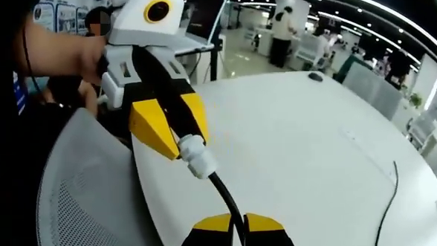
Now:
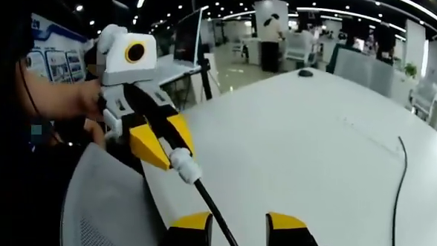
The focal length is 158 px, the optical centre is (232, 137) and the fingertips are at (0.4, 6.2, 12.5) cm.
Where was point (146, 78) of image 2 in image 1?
[162, 44]
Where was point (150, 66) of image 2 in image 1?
[170, 31]
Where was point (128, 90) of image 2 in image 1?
[138, 54]
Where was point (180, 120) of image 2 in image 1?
[196, 100]
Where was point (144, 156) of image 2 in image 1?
[146, 138]
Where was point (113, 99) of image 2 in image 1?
[117, 61]
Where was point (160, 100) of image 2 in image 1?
[174, 72]
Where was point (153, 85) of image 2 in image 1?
[168, 54]
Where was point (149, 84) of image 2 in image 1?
[163, 51]
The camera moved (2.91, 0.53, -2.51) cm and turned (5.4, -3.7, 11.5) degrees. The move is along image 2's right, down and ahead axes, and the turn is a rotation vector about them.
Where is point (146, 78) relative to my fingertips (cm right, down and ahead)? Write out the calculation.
In image 1: (162, 44)
Lens distortion: large, but it mostly cancels out here
Without the rotation = (162, 44) rotated by (-5.4, 3.7, -11.5) degrees = (162, 79)
Shift in x = 162 − 146 = 16 px
Pixels from centre = 162 − 232 = -70 px
Depth = (focal length × move right − pixels from centre × move ahead) / shift = (158 × 2.91 − (-70) × (-2.51)) / 16 = (459.78 − 175.7) / 16 = 284.08 / 16 = 17.8 cm
Right of the camera ≈ -11.6 cm
Down from the camera ≈ -8.0 cm
From the fingertips = (right, down, depth) − fingertips = (-11.6, -8.0, 17.8) − (0.4, 6.2, 12.5) = (-12.0, -14.2, 5.3) cm
Would the fingertips close on that exact spot? no
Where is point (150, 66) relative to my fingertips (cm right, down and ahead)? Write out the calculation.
In image 1: (170, 31)
Lens distortion: large, but it mostly cancels out here
Without the rotation = (170, 31) rotated by (-5.4, 3.7, -11.5) degrees = (167, 66)
Shift in x = 167 − 150 = 17 px
Pixels from centre = 167 − 232 = -65 px
Depth = (focal length × move right − pixels from centre × move ahead) / shift = (158 × 2.91 − (-65) × (-2.51)) / 17 = (459.78 − 163.15) / 17 = 296.63 / 17 = 17.4 cm
Right of the camera ≈ -11.0 cm
Down from the camera ≈ -9.5 cm
From the fingertips = (right, down, depth) − fingertips = (-11.0, -9.5, 17.4) − (0.4, 6.2, 12.5) = (-11.4, -15.7, 4.9) cm
Would the fingertips close on that exact spot? no
